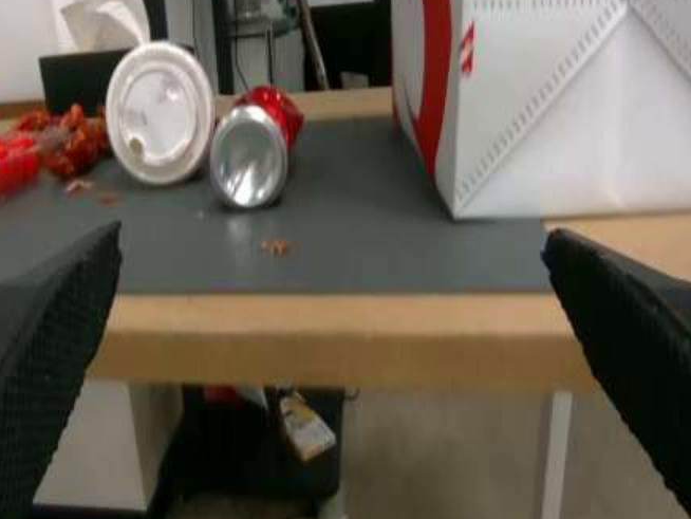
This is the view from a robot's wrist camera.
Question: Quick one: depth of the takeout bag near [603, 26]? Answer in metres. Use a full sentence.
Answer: The camera's distance to the takeout bag near [603, 26] comes out to 0.297m.

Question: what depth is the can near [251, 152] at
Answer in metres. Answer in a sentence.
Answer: From the viewpoint of this photo, the can near [251, 152] is 0.354m away.

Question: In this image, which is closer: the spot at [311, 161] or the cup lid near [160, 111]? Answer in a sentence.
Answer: From the camera's viewpoint, the closer of the spot at [311, 161] and the cup lid near [160, 111] is the cup lid near [160, 111].

